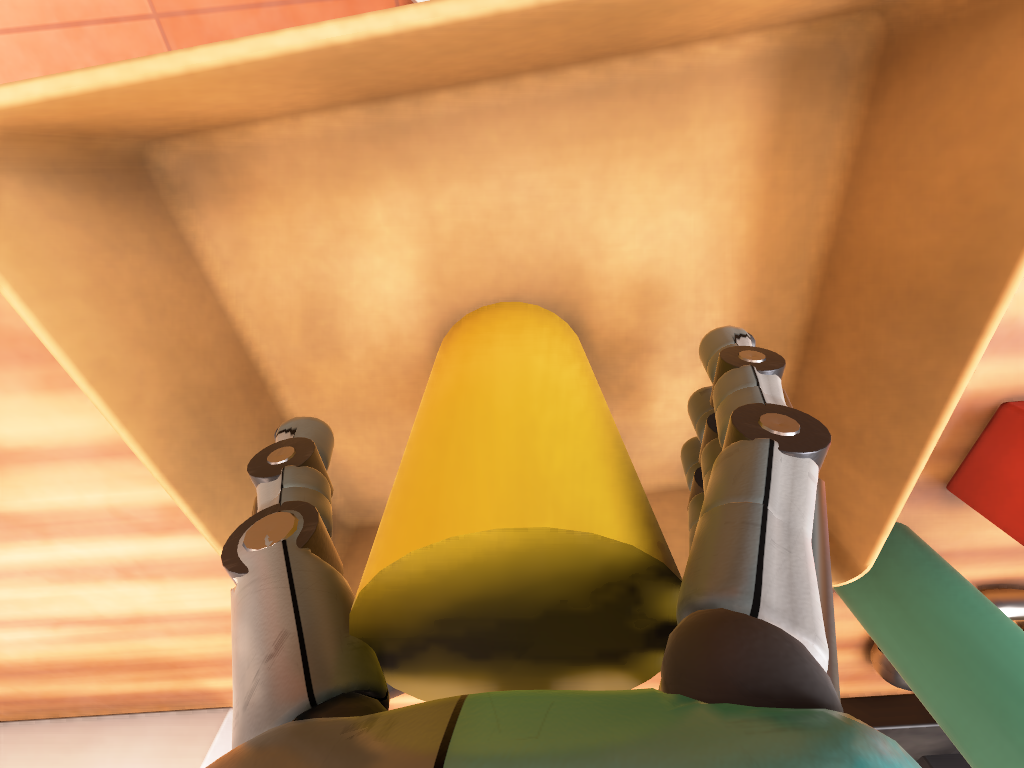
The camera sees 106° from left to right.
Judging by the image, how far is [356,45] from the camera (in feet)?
0.191

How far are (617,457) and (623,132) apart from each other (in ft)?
0.299

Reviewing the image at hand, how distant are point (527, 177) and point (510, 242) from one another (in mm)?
19

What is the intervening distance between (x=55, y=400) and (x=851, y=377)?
28.4 cm

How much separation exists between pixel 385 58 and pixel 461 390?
62 millimetres

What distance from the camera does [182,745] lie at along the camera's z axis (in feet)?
0.863

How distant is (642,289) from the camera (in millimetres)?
129

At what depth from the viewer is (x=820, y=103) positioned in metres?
0.104

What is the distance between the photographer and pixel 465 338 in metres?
0.112

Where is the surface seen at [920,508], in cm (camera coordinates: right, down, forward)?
(20.3, 6.2, 19.1)

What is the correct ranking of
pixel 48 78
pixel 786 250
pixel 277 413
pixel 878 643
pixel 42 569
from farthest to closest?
pixel 42 569, pixel 878 643, pixel 277 413, pixel 786 250, pixel 48 78

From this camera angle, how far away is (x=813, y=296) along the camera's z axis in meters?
0.129

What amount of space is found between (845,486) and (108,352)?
0.211 meters

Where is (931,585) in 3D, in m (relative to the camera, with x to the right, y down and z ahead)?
(0.182, 0.088, 0.167)

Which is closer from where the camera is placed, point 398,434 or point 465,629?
point 465,629

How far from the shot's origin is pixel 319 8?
25.07 inches

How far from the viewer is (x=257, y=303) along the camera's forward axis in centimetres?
12.9

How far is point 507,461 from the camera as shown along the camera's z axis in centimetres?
6.1

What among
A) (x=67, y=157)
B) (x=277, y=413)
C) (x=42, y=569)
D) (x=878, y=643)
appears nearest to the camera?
(x=67, y=157)

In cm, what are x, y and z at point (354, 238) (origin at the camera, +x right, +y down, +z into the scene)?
(-4.9, -4.5, 11.9)

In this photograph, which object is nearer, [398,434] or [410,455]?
[410,455]

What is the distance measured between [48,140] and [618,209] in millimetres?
134

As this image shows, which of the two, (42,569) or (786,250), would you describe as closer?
(786,250)
